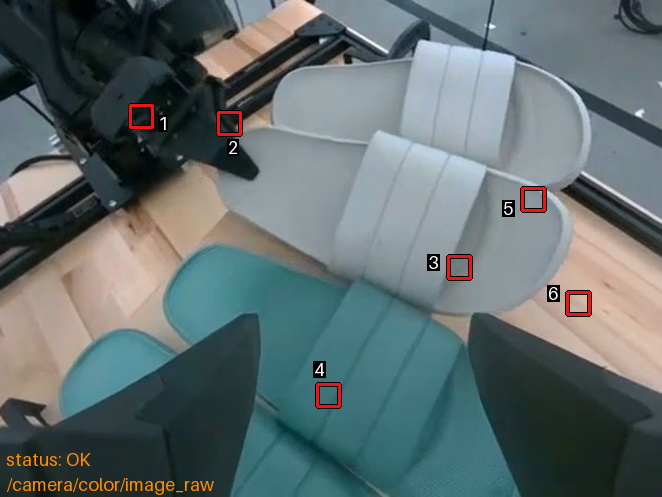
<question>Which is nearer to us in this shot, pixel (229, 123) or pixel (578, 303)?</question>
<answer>pixel (229, 123)</answer>
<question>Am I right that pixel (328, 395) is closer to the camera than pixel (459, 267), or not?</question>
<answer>yes</answer>
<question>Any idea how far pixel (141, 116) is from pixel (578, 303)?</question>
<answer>43.8 cm</answer>
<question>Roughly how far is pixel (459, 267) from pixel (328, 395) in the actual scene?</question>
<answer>12.0 cm</answer>
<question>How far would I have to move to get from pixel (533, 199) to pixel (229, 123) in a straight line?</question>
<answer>24.1 cm</answer>
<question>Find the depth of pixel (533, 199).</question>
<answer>27.7 cm</answer>
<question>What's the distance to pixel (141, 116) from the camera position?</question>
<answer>29.6 cm</answer>
